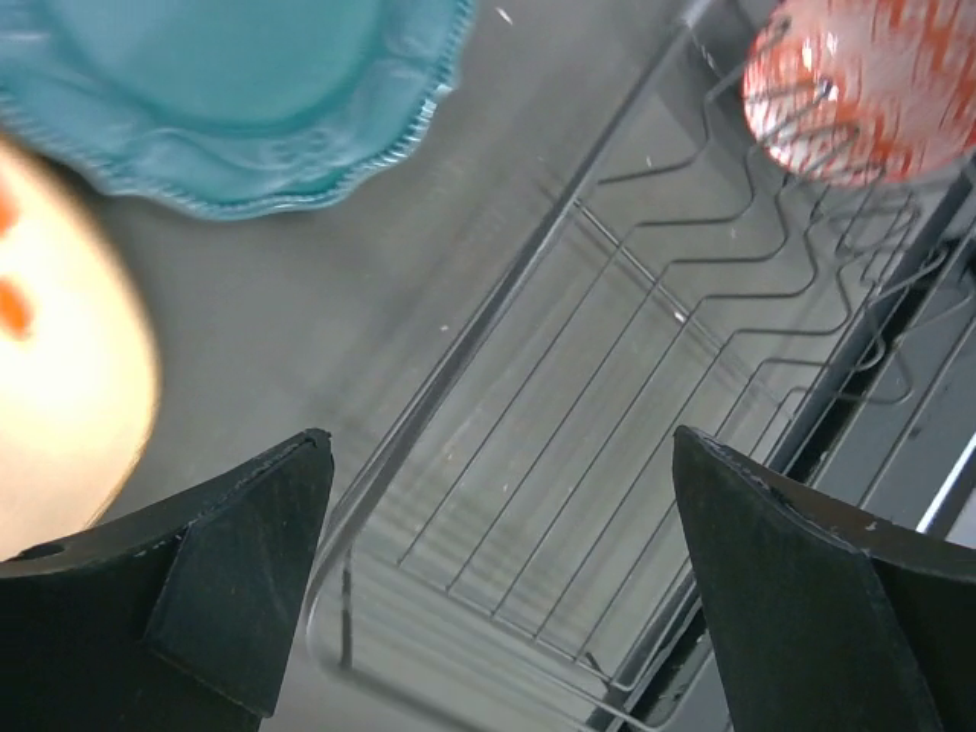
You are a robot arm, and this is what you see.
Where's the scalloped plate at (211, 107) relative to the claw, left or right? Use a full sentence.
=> Relative to the gripper, the scalloped plate at (211, 107) is on the left.
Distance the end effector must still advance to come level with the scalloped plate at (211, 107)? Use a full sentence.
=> The scalloped plate at (211, 107) lies ahead of the gripper tips, along the gripper axis, by 15.5 centimeters.
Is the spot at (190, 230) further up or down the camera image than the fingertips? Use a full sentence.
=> The spot at (190, 230) is further up in the camera image.
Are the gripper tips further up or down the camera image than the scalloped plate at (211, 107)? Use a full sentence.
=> In the camera image, the gripper tips appear further down.
